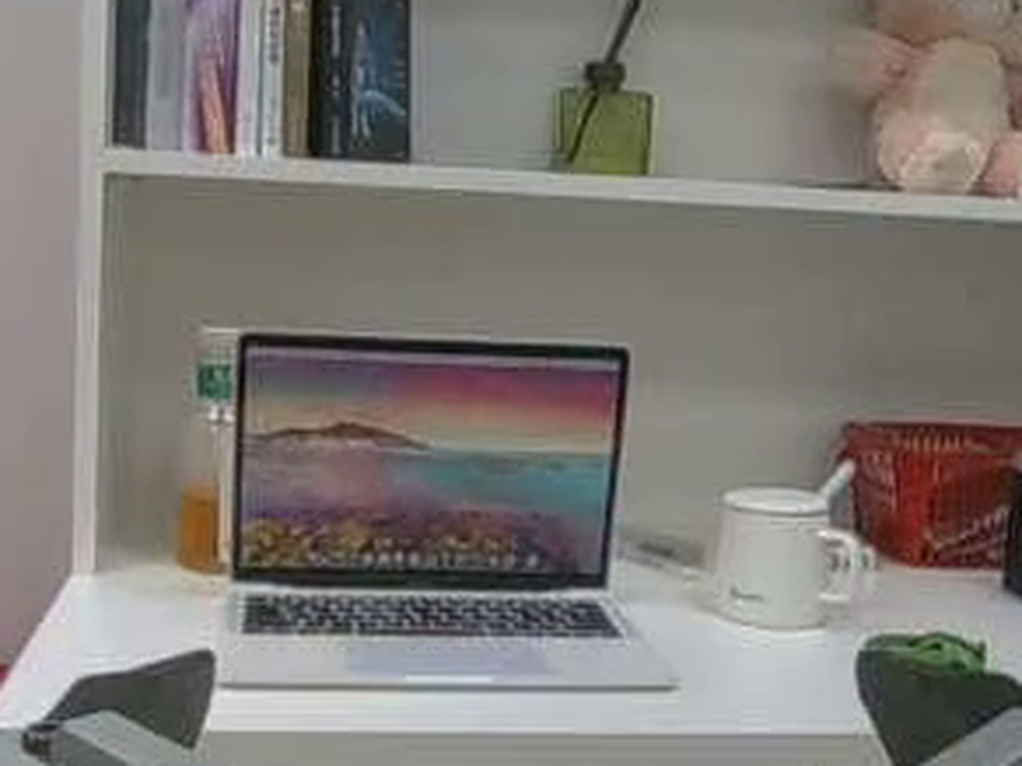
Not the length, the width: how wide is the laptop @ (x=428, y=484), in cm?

29.2

